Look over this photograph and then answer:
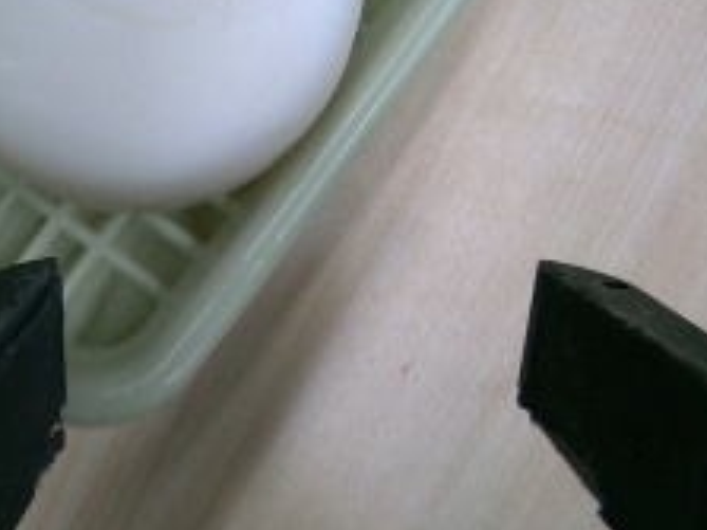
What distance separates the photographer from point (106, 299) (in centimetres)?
13.1

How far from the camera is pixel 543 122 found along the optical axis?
6.13 inches

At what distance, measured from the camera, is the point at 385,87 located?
12.5 centimetres

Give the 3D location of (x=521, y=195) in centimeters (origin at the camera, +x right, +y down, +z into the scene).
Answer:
(3.5, -1.5, 15.5)

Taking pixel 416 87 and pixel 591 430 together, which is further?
pixel 416 87

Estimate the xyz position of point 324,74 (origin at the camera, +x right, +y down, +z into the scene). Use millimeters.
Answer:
(-5, -30, 110)

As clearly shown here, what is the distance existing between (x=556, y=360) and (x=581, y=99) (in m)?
0.08

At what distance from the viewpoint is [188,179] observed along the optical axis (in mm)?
104

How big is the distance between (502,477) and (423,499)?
0.02 metres

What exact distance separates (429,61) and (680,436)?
95 millimetres

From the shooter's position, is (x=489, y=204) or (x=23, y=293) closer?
(x=23, y=293)

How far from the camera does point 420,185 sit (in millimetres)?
149

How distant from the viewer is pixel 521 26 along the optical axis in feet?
0.50

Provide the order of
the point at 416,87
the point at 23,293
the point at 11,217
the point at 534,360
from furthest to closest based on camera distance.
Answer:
1. the point at 416,87
2. the point at 11,217
3. the point at 534,360
4. the point at 23,293

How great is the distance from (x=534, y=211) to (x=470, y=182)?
0.60 inches

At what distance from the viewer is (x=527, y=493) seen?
15.7 centimetres

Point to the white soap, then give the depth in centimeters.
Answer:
(118,20), 9.1 centimeters

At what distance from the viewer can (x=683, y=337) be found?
3.19 inches
